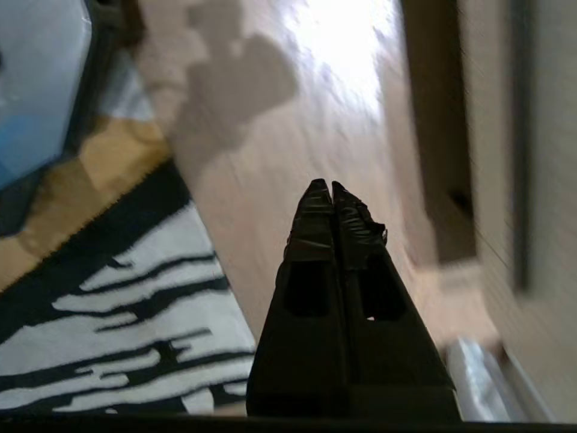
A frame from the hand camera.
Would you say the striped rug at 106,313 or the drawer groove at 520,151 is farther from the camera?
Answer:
the striped rug
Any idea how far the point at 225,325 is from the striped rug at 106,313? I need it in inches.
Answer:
9.7 inches
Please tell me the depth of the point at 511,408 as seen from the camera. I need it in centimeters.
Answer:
71.6 centimeters
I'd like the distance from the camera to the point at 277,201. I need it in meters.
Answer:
0.697 meters
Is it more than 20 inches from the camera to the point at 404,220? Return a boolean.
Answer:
true
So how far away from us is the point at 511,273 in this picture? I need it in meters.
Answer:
0.477 meters
